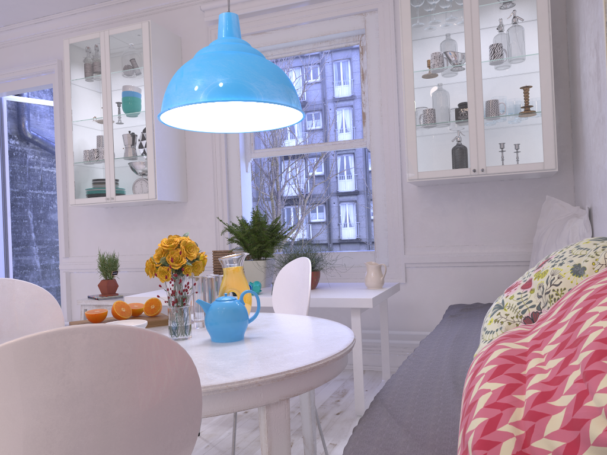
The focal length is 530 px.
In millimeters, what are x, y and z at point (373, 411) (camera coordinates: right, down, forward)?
(184, 485, 1386)

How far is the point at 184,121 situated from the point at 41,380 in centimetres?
162

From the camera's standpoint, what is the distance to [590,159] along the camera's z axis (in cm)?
259

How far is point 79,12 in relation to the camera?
14.6 feet

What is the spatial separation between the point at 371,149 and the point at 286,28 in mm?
1129

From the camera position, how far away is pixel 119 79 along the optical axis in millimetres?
3902

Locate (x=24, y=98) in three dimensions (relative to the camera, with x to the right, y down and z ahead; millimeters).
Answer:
(-2844, -1318, 5348)

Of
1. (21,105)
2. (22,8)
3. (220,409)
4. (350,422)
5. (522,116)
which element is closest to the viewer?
(220,409)

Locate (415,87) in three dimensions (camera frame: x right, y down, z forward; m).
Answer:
(0.67, -0.84, 3.13)

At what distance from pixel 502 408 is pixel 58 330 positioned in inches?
26.9

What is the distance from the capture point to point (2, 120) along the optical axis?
5205 mm

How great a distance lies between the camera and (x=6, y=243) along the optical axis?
5.17 meters

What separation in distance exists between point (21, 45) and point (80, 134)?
1475mm

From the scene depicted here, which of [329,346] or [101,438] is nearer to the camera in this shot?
[101,438]

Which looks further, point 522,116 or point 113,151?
point 113,151

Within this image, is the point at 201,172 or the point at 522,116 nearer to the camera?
the point at 522,116

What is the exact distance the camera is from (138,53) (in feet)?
12.6

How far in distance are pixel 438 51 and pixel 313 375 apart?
2362mm

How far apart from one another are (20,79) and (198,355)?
4.44 metres

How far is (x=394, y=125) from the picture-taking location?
357cm

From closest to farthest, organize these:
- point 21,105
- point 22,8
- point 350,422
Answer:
point 350,422 < point 22,8 < point 21,105

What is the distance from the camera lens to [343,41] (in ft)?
12.6

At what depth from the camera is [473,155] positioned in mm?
3018
